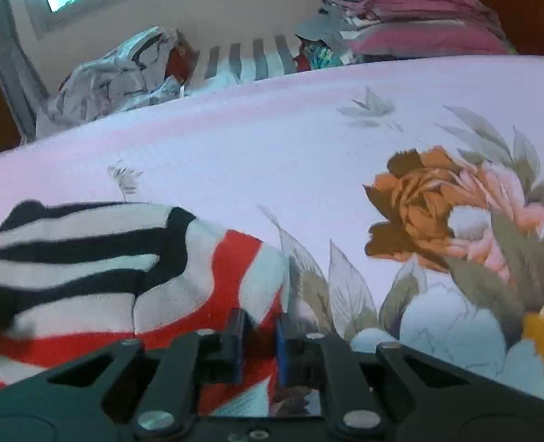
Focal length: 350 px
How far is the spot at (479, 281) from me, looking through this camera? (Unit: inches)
About 6.5 in from the camera.

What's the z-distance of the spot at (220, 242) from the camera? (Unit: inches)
That's 6.5 in.

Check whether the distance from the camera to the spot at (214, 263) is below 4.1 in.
no

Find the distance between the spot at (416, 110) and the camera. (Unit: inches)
Somewhere near 11.4 in.

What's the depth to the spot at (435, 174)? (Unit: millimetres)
Roughly 228 mm from the viewpoint.

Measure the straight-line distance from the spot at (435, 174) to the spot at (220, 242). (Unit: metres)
Looks like 0.160 m.

